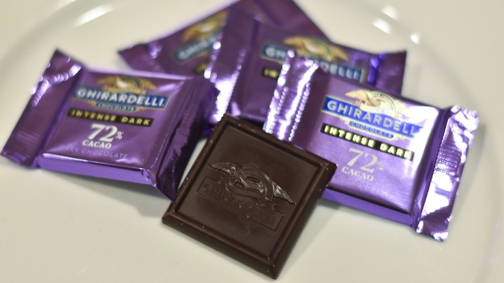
Figure out the length of the purple foil wrapper at (x=376, y=143). Answer in cm. Roughly is fine. -> 7 cm
How far is the purple foil wrapper at (x=376, y=143) located from the dark chocolate square at (x=249, y=194), in cm? Roughly is fine. -> 5 cm
